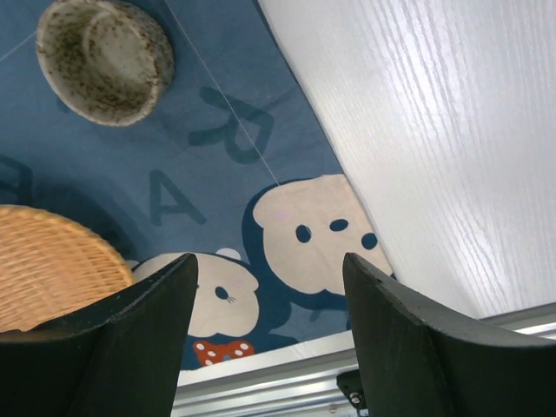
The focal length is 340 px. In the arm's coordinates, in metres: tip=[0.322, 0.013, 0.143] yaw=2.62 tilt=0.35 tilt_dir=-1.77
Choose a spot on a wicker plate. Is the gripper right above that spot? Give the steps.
Wicker plate: pixel (58, 268)
Spot straight below the gripper: (290, 153)
Gap right in the image ≈ -0.230 m
Gap up in the image ≈ -0.134 m
Image right, in the arm's axes = (cos(yaw), sin(yaw)) = (cos(2.62), sin(2.62)) = (-0.867, 0.498)
Image up, in the arm's axes = (-sin(yaw), cos(yaw)) = (-0.498, -0.867)
Move = gap right * image right + gap up * image up = -0.230 * (-0.867, 0.498) + (-0.134) * (-0.498, -0.867) = (0.266, 0.002) m
Target = tip + move = (0.322, 0.013) + (0.266, 0.002) = (0.588, 0.015) m
Length of the move = sqrt(0.266^2 + 0.002^2) = 0.266 m
Lined up (within 0.02 m)? 0.266 >= 0.02, so no
